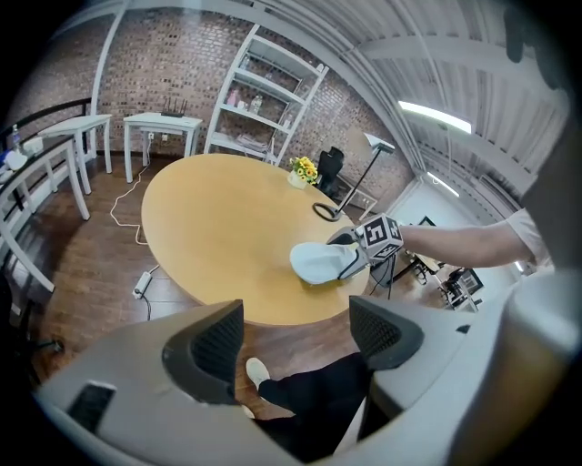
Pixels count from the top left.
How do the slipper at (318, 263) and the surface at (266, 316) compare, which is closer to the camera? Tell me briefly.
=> Should be the surface at (266, 316).
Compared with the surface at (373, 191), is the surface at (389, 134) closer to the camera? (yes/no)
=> yes
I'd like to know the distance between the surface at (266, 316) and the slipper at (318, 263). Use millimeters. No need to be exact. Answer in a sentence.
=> My estimate is 176mm.
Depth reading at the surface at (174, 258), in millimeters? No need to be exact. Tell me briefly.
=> Around 230mm.
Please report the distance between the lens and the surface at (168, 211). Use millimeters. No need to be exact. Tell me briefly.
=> Maybe 293mm.
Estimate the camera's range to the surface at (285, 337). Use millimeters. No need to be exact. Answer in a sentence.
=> I'd estimate 887mm.
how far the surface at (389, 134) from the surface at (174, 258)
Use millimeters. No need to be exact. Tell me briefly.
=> About 5083mm apart.
